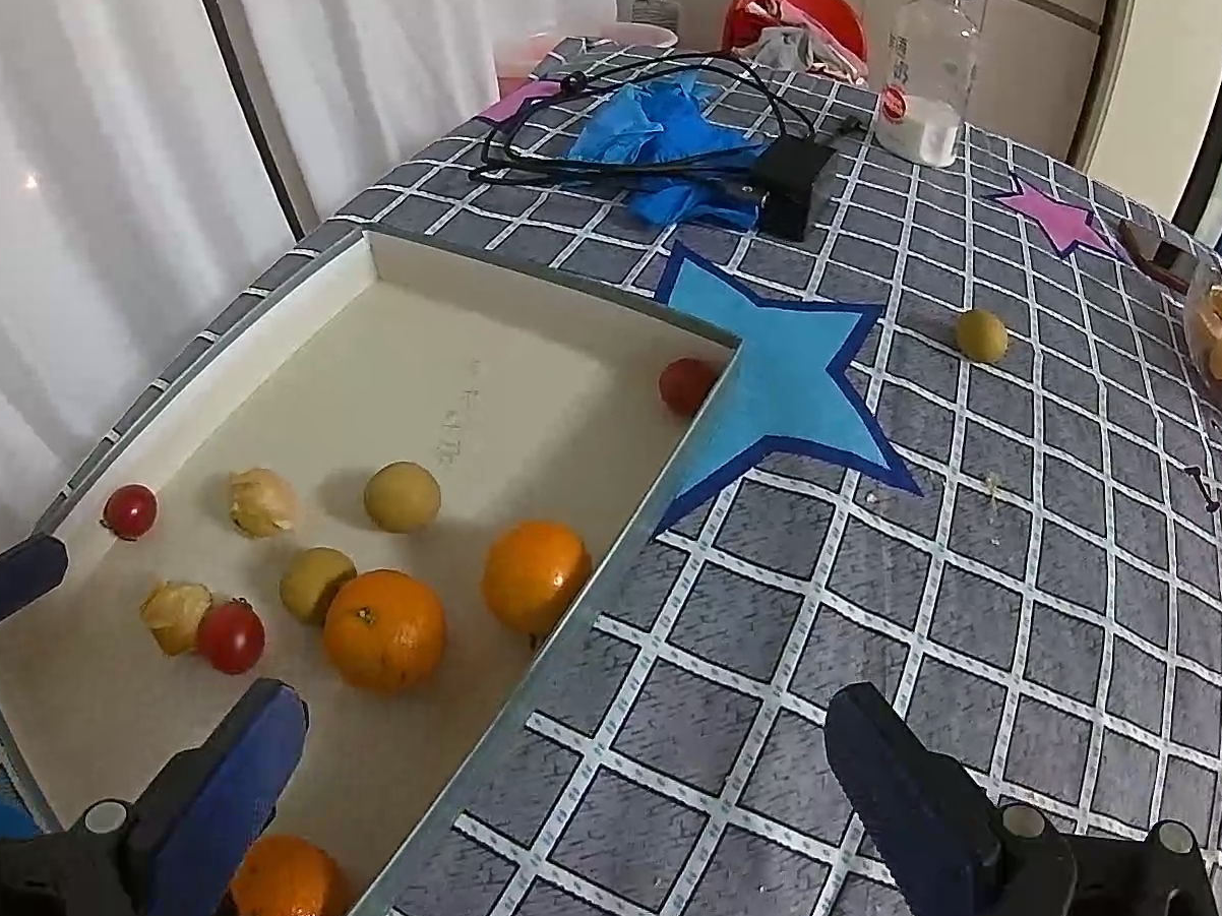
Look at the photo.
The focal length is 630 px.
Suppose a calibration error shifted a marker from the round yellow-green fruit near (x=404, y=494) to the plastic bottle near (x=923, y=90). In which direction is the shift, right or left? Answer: right
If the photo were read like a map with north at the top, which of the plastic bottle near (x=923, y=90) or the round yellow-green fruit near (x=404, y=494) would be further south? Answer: the round yellow-green fruit
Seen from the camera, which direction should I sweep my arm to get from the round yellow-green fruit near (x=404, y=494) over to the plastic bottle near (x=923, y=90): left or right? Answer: right
